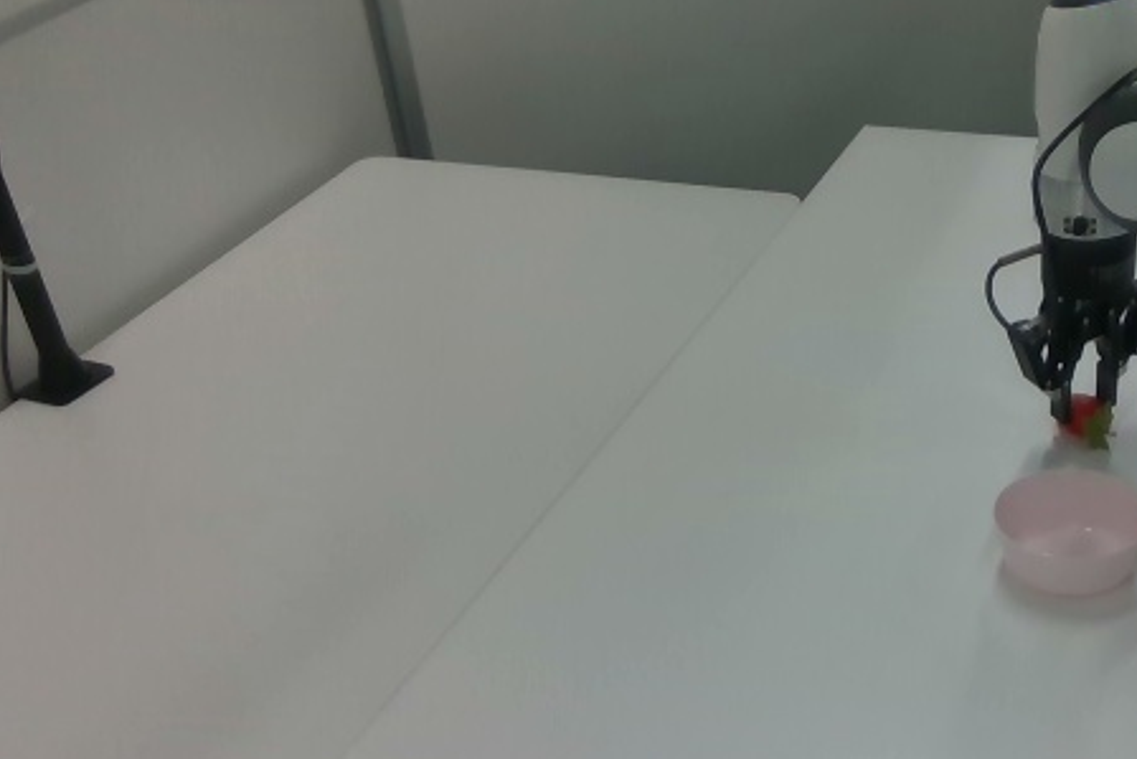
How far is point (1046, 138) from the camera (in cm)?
115.6
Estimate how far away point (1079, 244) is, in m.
1.20
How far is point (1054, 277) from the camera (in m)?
1.22
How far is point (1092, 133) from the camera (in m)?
1.04
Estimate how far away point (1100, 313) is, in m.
1.26
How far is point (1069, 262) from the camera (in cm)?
120.2
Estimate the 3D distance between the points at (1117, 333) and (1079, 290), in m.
0.07
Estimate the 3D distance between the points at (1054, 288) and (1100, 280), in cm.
3.8
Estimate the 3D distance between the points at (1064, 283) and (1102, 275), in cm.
3.0
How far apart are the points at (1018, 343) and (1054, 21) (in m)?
0.26
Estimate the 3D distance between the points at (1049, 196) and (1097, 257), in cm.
6.2
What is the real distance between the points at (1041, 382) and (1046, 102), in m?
0.23
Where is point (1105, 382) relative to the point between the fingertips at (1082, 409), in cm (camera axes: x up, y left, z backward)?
2.3, -1.8, 0.6
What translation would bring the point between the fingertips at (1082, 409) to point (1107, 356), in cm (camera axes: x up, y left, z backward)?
4.3, -1.7, 2.1
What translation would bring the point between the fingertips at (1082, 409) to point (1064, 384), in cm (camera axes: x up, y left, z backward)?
1.7, 2.4, 4.4
